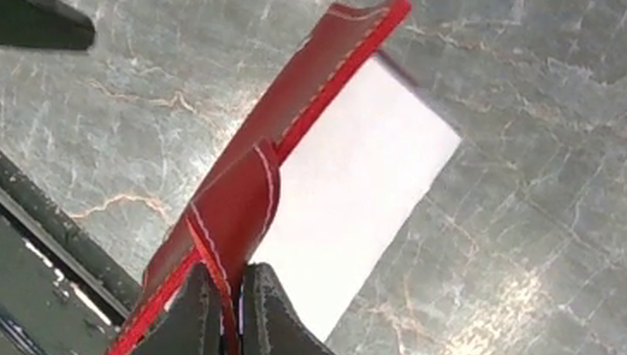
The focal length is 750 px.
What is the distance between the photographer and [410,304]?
1.306 feet

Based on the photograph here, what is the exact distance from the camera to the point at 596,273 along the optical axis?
1.200 ft

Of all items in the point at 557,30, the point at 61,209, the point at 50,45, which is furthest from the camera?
the point at 61,209

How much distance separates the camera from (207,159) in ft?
1.38

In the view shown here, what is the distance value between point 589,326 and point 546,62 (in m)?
0.13

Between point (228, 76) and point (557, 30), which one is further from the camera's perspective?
point (228, 76)

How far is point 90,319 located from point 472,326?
239mm

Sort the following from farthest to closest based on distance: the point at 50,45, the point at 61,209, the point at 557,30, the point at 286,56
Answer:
1. the point at 61,209
2. the point at 286,56
3. the point at 557,30
4. the point at 50,45

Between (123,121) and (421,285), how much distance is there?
19.5 centimetres

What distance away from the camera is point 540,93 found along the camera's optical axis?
0.36 metres

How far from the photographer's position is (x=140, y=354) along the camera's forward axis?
0.09 m

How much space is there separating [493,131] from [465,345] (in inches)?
4.40

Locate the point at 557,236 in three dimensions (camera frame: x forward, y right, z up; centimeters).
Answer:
(36.8, 11.6, -2.9)

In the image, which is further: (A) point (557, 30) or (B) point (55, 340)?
(B) point (55, 340)

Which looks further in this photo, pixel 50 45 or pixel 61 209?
pixel 61 209

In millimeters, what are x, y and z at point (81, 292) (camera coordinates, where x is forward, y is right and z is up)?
(466, -150, -74)

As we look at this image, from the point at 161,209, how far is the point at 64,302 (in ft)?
0.33

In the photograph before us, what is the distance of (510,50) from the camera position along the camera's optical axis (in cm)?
36.0

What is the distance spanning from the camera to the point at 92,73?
43.6 centimetres

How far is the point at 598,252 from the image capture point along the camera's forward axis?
364 millimetres

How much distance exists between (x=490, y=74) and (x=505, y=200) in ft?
0.20

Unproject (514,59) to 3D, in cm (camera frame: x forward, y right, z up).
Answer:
(36.0, 9.3, 5.5)

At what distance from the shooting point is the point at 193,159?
0.42 meters
